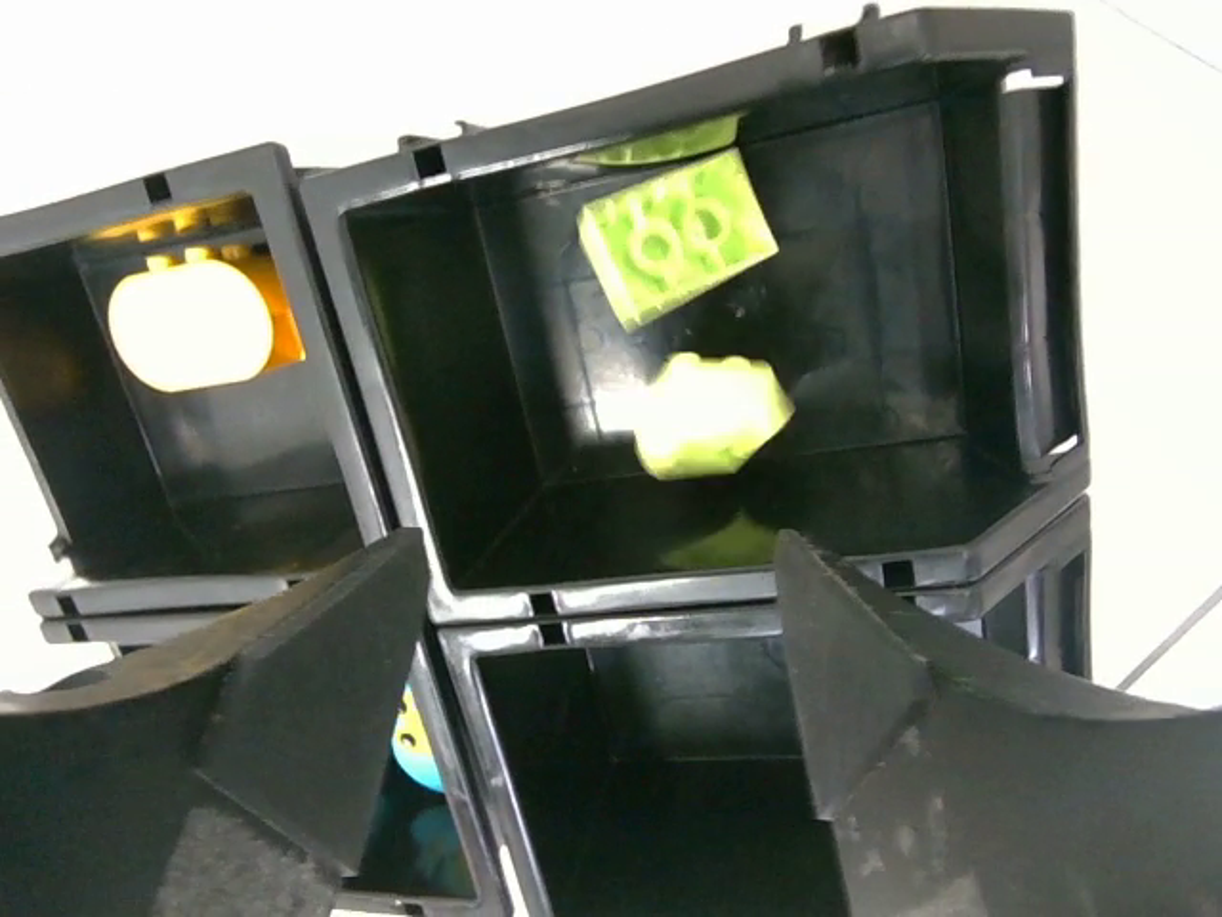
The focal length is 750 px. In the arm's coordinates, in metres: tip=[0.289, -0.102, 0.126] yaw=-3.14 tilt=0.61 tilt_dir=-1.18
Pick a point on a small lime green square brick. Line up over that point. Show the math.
Small lime green square brick: pixel (676, 234)
Where the gripper would land: (682, 430)
Offset right in the picture ≈ -0.003 m
Offset up in the picture ≈ 0.058 m
Picture right, in the arm's axes = (cos(yaw), sin(yaw)) = (cos(-3.14), sin(-3.14)) = (-1.000, -0.002)
Picture up, in the arm's axes = (-sin(yaw), cos(yaw)) = (0.002, -1.000)
Move = offset right · picture right + offset up · picture up = -0.003 · (-1.000, -0.002) + 0.058 · (0.002, -1.000) = (0.003, -0.058) m
Target = tip + move = (0.289, -0.102) + (0.003, -0.058) = (0.292, -0.160) m
Distance to move = √(0.003² + (-0.058)²) = 0.058 m
Lined up already (within 0.02 m)? 0.058 ≥ 0.02, so no
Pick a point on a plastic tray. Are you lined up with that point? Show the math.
Plastic tray: pixel (905, 148)
Where the gripper would land: (682, 430)
Offset right in the picture ≈ 0.058 m
Offset up in the picture ≈ 0.083 m
Picture right, in the arm's axes = (cos(yaw), sin(yaw)) = (cos(-3.14), sin(-3.14)) = (-1.000, -0.002)
Picture up, in the arm's axes = (-sin(yaw), cos(yaw)) = (0.002, -1.000)
Move = offset right · picture right + offset up · picture up = 0.058 · (-1.000, -0.002) + 0.083 · (0.002, -1.000) = (-0.058, -0.083) m
Target = tip + move = (0.289, -0.102) + (-0.058, -0.083) = (0.231, -0.185) m
Distance to move = √((-0.058)² + (-0.083)²) = 0.101 m
Lined up (within 0.02 m)? 0.101 ≥ 0.02, so no
